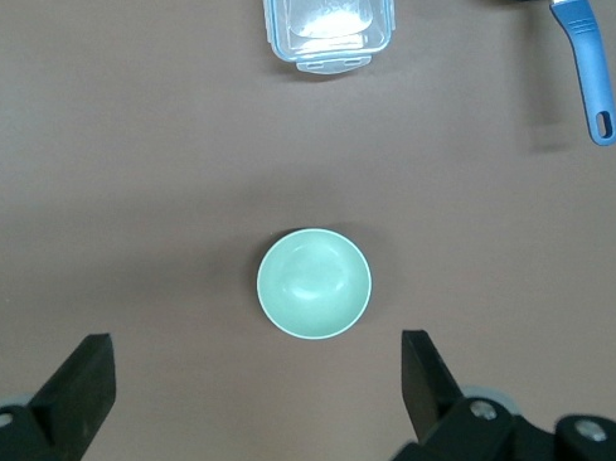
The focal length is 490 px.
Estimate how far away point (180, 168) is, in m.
0.619
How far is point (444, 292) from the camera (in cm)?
63.1
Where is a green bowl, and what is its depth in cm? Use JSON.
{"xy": [314, 281], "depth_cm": 62.6}
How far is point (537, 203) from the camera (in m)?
0.619
